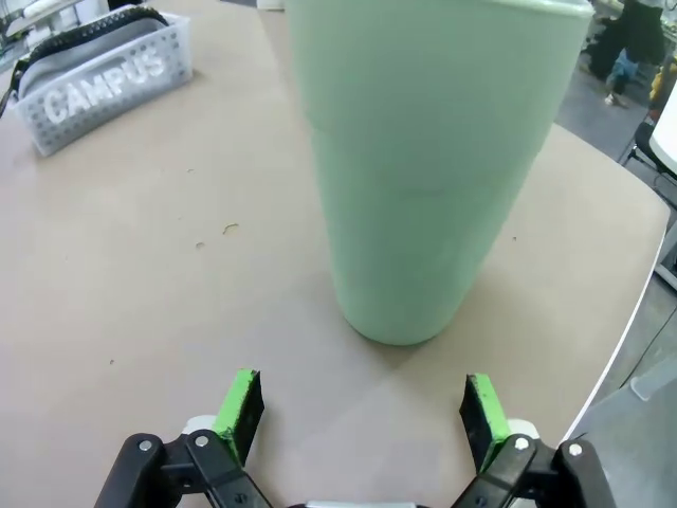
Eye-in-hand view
Ranking pixel (x=236, y=411) and pixel (x=71, y=351) by depth, the farther comes out as pixel (x=71, y=351).
Measured from the camera, pixel (x=185, y=459) is 8.9cm away.
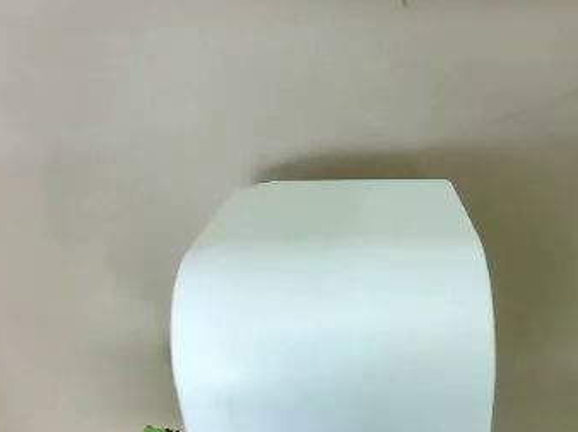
Ranking pixel (x=110, y=246) and pixel (x=496, y=41) by depth, the farther comes out as pixel (x=110, y=246).
Measured from the camera, pixel (x=454, y=171) is 14.1cm away.
